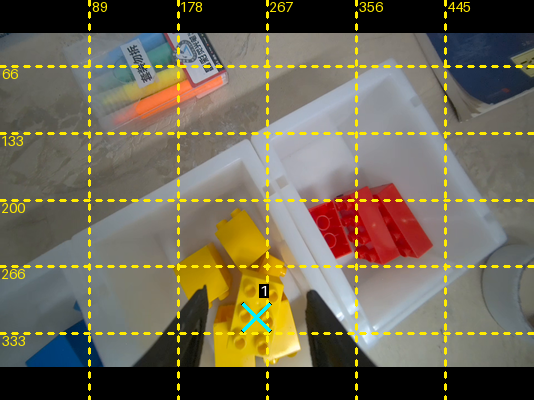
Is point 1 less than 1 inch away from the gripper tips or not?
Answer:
no
